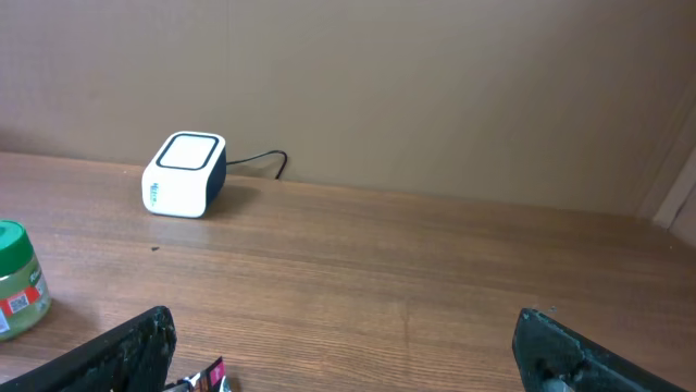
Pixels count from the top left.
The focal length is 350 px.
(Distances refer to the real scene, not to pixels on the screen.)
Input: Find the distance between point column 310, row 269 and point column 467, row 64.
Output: That's roughly 393 mm.
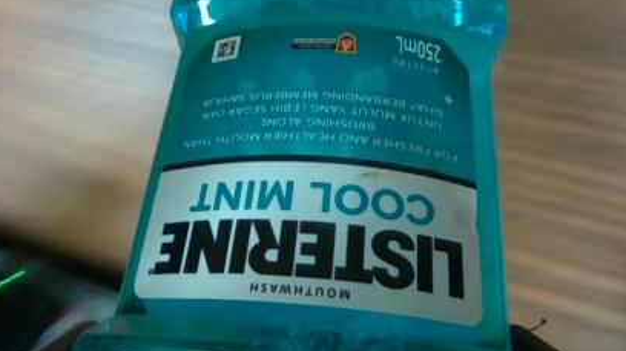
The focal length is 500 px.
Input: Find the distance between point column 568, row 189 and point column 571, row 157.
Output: That's roughly 16 mm.
